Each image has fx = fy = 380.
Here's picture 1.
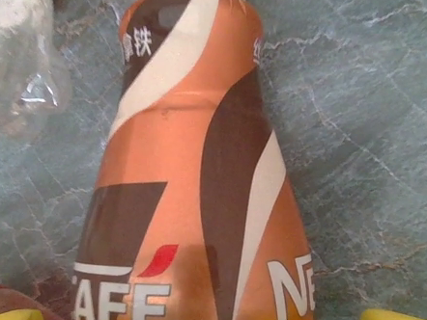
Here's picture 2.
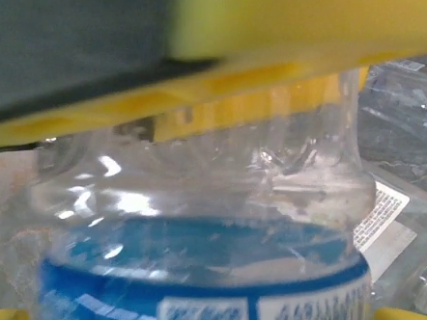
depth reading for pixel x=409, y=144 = 34 cm
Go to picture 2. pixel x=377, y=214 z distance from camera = 26 cm
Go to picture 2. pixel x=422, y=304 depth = 23 cm
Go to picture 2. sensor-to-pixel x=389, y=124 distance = 36 cm
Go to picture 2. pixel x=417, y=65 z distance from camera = 32 cm
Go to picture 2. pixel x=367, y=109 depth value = 36 cm
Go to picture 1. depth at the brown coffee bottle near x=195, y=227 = 7 cm
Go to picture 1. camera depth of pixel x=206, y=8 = 9 cm
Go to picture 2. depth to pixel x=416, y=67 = 32 cm
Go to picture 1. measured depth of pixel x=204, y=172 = 8 cm
